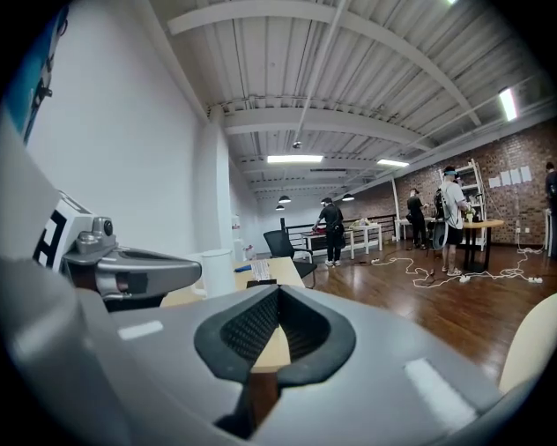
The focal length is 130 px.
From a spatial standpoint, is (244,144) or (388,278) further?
(244,144)

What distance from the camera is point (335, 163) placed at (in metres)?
3.746

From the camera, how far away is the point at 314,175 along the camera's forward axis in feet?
14.409

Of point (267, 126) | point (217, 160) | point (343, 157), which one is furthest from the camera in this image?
point (343, 157)

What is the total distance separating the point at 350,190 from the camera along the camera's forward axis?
190.90 inches

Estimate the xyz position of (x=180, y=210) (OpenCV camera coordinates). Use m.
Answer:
(-0.966, -0.122, 1.138)

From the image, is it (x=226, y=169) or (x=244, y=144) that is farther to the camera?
(x=244, y=144)

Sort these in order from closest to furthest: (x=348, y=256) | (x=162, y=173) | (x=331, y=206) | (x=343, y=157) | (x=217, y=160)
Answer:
(x=162, y=173)
(x=217, y=160)
(x=331, y=206)
(x=348, y=256)
(x=343, y=157)

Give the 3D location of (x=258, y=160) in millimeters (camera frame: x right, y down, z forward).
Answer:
(-586, -1818, 3652)

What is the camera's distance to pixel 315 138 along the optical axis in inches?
108.44

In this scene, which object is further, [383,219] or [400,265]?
[383,219]

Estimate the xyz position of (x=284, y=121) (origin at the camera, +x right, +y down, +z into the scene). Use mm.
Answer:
(82, -1587, 1764)

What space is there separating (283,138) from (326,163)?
1.710 meters

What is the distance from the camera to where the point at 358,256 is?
10.249 ft

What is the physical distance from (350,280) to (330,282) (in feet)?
1.073

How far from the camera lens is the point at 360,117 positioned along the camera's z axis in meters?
1.840

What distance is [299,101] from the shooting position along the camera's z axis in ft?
5.464

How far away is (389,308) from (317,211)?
4.114 metres

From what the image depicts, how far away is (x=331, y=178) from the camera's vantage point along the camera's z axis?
4.593 metres

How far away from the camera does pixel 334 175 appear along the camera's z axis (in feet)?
14.123

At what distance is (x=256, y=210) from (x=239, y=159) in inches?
76.19

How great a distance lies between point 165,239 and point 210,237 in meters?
0.592

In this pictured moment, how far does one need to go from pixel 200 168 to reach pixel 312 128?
1858mm
